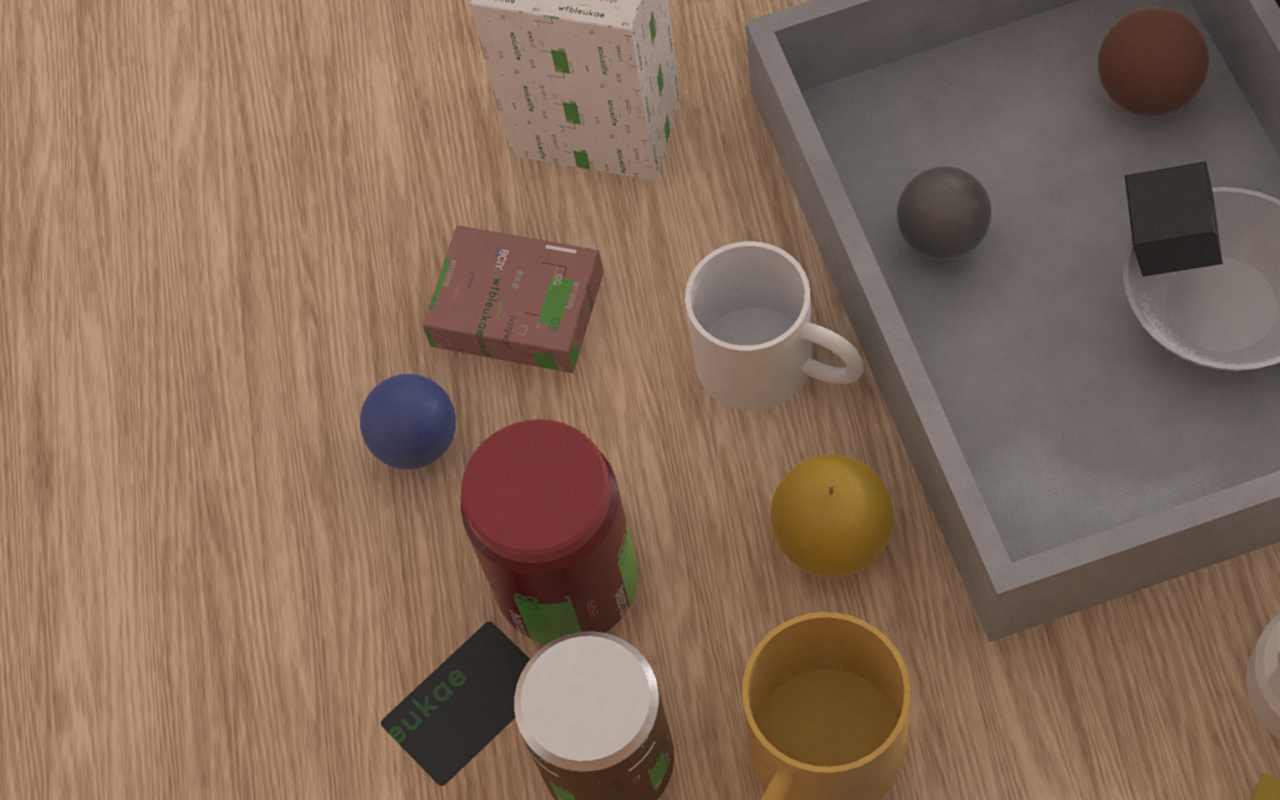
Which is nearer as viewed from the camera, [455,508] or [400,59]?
[455,508]

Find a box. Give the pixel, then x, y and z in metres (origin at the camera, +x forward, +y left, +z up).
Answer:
(582, 80), at (1.223, 0.034, 0.190)

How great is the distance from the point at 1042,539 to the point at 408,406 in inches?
14.62

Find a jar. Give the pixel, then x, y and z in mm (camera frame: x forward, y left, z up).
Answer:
(549, 530), at (1056, 47, -67)

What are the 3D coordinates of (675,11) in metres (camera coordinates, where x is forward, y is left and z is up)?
(1.364, -0.024, 0.258)

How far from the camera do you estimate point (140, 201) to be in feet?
4.384

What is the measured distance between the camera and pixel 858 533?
112.7 cm

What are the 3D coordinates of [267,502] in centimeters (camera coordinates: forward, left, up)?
(123.0, 22.3, -6.1)

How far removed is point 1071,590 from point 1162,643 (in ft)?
0.222

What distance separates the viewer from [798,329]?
1.165 meters

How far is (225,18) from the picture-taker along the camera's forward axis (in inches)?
54.99

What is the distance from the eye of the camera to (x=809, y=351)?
1212mm

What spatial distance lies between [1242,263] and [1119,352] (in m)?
0.095

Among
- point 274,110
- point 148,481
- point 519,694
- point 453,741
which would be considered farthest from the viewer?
point 274,110

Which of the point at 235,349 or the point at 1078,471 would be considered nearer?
the point at 1078,471

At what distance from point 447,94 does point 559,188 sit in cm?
10.8

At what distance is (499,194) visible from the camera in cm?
131.3

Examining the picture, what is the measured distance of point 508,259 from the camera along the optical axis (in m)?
1.257

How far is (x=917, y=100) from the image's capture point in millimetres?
1311
